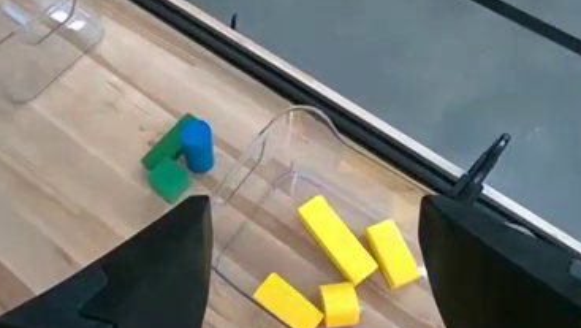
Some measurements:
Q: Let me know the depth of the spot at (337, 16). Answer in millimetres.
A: 1815 mm
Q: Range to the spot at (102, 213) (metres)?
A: 0.519 m
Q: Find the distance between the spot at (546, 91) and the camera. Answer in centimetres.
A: 171.4 cm
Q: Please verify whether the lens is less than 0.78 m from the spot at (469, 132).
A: no
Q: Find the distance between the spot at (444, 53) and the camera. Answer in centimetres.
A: 176.3 cm
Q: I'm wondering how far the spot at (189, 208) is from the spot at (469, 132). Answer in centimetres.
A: 162.8 cm
